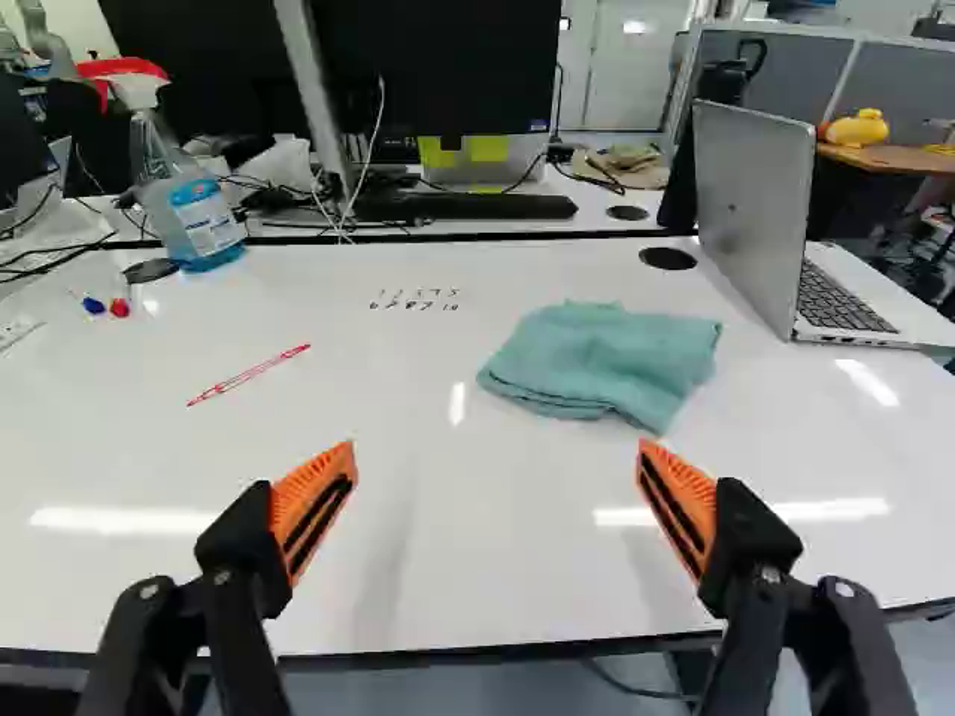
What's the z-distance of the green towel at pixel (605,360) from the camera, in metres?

0.323 metres from the camera.

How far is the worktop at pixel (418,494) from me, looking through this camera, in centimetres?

25.3 centimetres from the camera.

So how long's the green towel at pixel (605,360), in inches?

Looks like 8.0 inches.

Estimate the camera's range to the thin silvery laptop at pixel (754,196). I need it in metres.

Somewhere near 0.387 metres.

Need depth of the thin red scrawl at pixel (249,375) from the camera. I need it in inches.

Estimated at 13.8 inches.

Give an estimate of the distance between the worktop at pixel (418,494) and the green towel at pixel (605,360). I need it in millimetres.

Roughly 197 millimetres in a straight line.

